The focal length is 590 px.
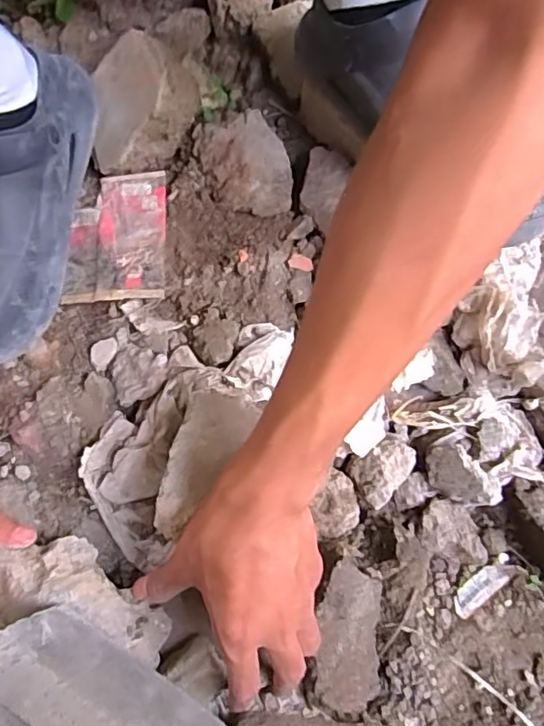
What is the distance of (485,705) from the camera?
1.310ft

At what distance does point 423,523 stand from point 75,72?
453 millimetres

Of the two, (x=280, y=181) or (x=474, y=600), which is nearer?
(x=474, y=600)

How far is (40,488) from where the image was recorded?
0.444 m

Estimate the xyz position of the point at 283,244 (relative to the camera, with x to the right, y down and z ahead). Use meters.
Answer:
(0.010, -0.098, 0.491)

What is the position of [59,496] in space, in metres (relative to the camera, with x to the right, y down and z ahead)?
(-0.161, 0.102, 0.447)

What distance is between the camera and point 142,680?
32.8 cm

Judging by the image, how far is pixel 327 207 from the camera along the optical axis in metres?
0.486

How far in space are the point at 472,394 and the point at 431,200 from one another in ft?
0.917

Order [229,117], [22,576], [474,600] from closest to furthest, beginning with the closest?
[22,576]
[474,600]
[229,117]

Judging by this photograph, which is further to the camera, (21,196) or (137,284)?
(137,284)

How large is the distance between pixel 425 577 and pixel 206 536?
7.57 inches

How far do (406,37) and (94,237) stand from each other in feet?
0.898

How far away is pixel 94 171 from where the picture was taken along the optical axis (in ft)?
1.643

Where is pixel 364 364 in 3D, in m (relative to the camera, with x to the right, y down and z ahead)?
(0.042, 0.001, 0.272)

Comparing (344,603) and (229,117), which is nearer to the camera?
(344,603)

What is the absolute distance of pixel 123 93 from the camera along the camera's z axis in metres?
0.482

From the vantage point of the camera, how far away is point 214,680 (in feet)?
1.228

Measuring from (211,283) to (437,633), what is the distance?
1.028 ft

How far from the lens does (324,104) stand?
1.608 feet

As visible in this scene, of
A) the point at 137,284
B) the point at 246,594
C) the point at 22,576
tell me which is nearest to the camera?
the point at 246,594

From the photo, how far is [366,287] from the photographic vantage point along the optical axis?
25.3 cm

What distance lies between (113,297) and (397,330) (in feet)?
0.916
